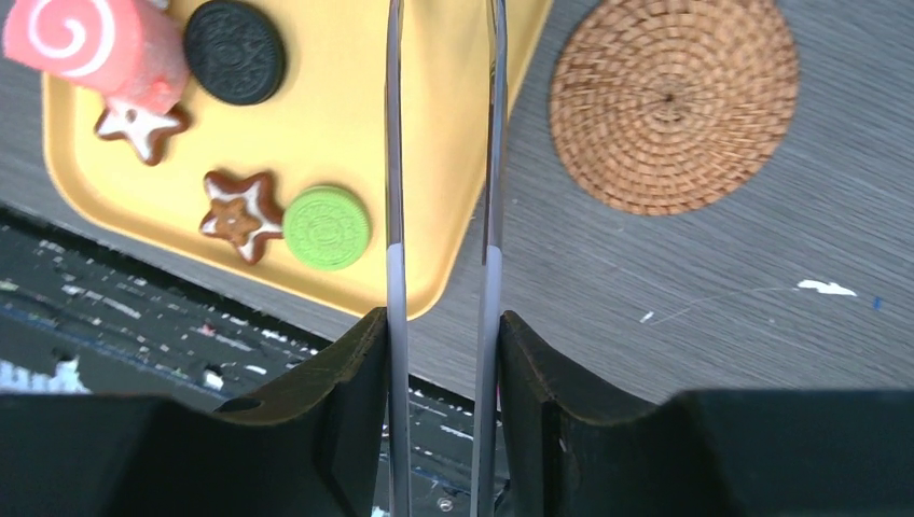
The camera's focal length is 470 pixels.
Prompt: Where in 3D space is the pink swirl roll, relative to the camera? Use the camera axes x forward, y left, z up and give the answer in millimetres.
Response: [188, 142, 90]

